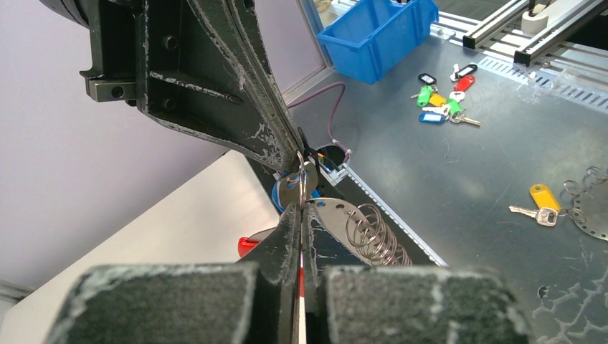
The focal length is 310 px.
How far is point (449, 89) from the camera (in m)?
0.610
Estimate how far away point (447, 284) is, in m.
0.033
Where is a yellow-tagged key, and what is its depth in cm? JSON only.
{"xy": [545, 201], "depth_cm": 41.3}
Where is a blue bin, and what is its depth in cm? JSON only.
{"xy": [383, 28], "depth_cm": 63.6}
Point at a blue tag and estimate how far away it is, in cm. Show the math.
Pixel: (429, 117)
Edge pixels: (419, 116), (446, 118)
Span in pixels = √((446 − 419)² + (118 − 116)²) = 27 px
Actual span ≈ 4.8 cm
Depth = focal length × actual span ÷ span in pixels = 310 × 4.8 ÷ 27 = 55.1 cm
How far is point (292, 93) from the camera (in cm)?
82.2
